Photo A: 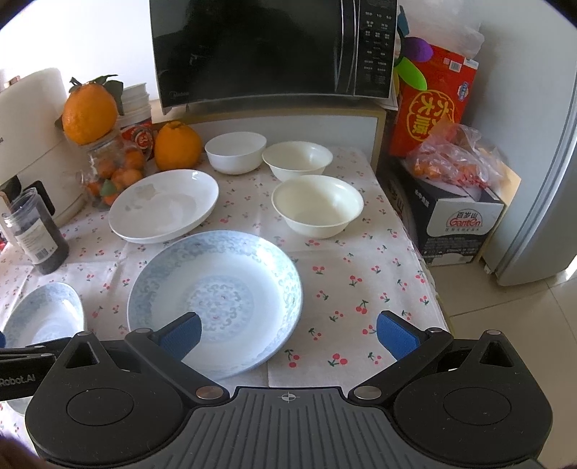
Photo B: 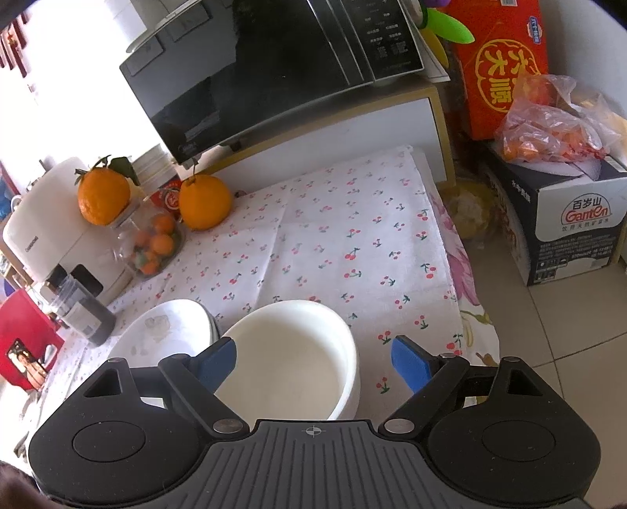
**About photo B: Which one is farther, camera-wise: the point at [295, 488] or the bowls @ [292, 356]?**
The bowls @ [292, 356].

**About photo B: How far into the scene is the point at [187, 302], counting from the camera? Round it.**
11 in.

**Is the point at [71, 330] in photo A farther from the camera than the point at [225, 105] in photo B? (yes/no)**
No.

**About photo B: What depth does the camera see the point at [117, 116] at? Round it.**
22 in.

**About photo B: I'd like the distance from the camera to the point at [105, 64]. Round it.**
17 in.

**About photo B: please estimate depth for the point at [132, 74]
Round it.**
13 in.

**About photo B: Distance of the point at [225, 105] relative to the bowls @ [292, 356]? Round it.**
16 in.

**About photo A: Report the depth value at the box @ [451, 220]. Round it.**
23 in.

